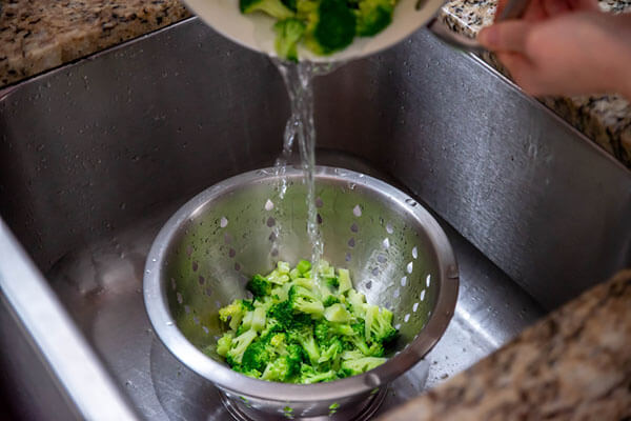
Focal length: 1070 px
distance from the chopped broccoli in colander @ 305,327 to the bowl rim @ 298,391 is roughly 147 millimetres
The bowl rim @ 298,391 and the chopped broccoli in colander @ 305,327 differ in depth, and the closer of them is the bowl rim.
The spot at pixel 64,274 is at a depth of 1007 millimetres.
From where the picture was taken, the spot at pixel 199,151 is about 1054 millimetres away.
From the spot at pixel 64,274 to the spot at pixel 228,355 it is 197 millimetres.
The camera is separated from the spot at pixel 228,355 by 914 millimetres.
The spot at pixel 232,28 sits 789 millimetres from the camera.
